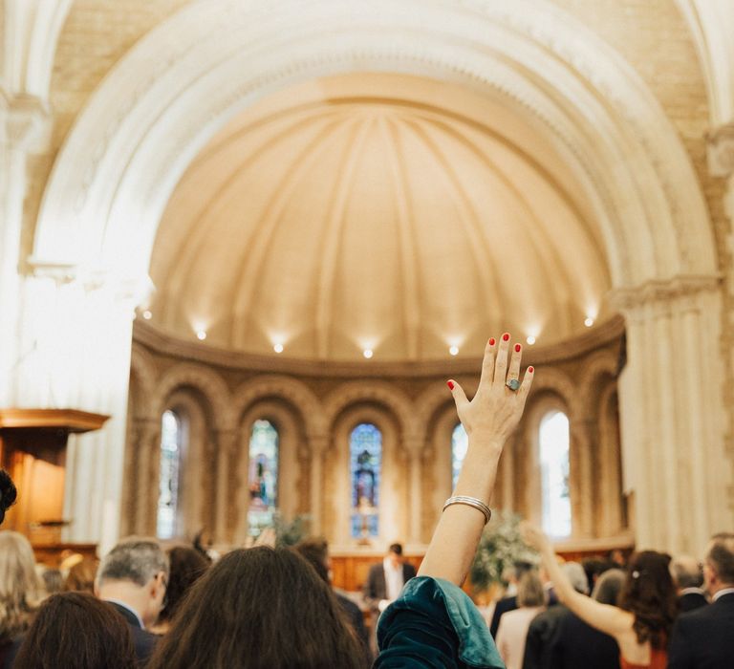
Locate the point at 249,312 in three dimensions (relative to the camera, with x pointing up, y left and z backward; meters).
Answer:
(0.39, 2.13, -19.27)

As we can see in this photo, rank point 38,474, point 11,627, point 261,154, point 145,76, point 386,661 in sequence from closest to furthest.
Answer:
point 386,661 → point 11,627 → point 38,474 → point 145,76 → point 261,154

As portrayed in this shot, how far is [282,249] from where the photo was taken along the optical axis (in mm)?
19047

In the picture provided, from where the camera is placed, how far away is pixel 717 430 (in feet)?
37.1

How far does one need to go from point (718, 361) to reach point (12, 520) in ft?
24.6

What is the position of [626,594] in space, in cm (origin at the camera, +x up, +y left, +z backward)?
(-105, -104, -425)

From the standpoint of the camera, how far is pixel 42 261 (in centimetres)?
1123

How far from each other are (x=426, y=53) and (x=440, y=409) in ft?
28.7

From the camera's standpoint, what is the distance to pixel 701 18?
11797 mm

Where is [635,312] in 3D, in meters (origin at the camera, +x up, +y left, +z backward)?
(0.26, -3.07, -12.12)

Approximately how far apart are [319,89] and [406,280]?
4710 millimetres

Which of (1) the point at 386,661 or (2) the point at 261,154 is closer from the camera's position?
(1) the point at 386,661

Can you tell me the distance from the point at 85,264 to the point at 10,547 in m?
8.24

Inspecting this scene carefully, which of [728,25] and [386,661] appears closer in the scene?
[386,661]

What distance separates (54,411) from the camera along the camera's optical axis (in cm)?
938

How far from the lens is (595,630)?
4758 mm

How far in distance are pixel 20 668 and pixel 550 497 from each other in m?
17.7

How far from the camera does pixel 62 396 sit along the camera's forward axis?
1098 centimetres

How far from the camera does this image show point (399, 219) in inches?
752

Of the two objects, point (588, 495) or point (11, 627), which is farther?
point (588, 495)

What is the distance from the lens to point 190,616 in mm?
1415

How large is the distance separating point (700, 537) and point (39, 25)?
895cm

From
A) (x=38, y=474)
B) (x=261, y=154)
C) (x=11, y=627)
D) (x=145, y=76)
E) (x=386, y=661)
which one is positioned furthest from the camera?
(x=261, y=154)
